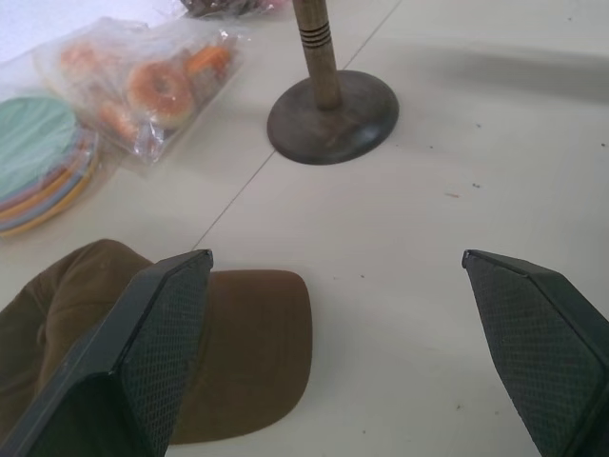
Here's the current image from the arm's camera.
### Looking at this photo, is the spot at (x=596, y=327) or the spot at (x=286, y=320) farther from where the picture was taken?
the spot at (x=286, y=320)

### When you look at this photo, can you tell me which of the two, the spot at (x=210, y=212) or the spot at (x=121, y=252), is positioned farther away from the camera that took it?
the spot at (x=210, y=212)

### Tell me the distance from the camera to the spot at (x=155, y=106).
~17.5 inches

